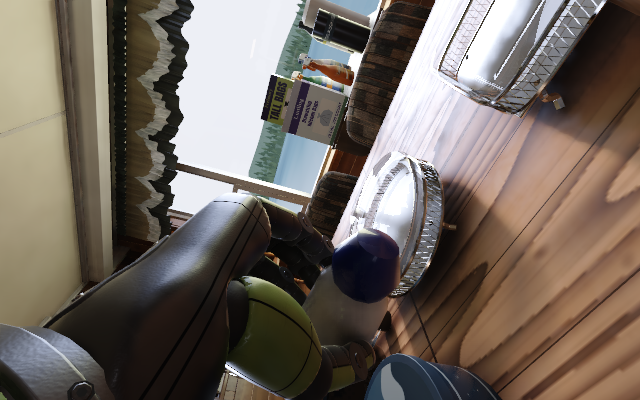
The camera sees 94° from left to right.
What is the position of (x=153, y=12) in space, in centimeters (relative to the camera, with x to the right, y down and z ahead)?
(-99.6, -112.2, 178.9)

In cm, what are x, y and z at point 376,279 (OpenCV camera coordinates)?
(2.8, 3.9, 14.9)

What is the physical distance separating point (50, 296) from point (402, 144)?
2.60m

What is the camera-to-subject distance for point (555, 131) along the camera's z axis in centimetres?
30.2

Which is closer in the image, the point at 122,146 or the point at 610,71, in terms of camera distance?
the point at 610,71

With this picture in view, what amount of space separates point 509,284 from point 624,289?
0.323 ft

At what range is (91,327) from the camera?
65mm

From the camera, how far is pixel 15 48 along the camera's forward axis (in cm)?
133.6

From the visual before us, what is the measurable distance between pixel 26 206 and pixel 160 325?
7.287 feet

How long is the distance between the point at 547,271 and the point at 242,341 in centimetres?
29.5

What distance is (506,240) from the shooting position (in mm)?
325

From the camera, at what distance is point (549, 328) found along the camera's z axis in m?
0.26

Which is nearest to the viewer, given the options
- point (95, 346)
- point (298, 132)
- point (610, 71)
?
point (95, 346)

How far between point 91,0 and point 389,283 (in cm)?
208.9

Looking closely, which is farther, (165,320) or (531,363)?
(531,363)

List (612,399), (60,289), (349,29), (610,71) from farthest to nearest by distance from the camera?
(60,289)
(349,29)
(610,71)
(612,399)

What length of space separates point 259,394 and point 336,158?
1853 mm

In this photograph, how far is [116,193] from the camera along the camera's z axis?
240.7cm

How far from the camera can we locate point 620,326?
0.21m

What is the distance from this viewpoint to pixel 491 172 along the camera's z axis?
1.226 ft

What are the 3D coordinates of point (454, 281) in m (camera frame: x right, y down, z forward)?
(0.174, 0.106, 0.388)

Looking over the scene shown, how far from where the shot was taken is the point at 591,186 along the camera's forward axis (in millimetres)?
255

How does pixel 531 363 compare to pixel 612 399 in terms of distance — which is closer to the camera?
pixel 612 399
